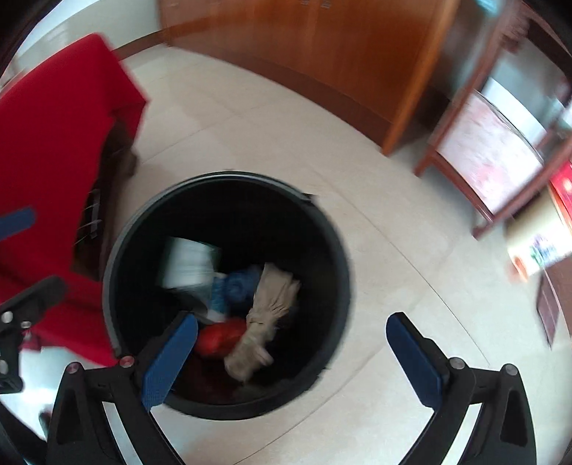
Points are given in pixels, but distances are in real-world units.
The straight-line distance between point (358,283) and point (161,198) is fifteen inches.
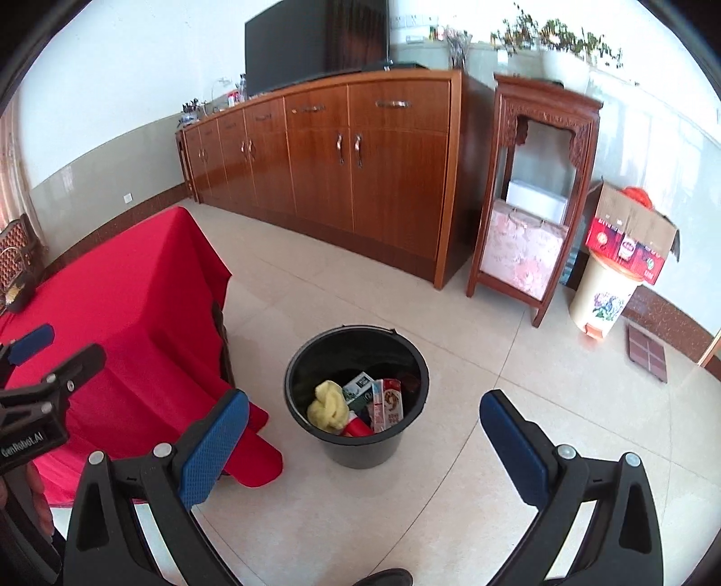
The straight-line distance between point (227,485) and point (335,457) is eleven inches.
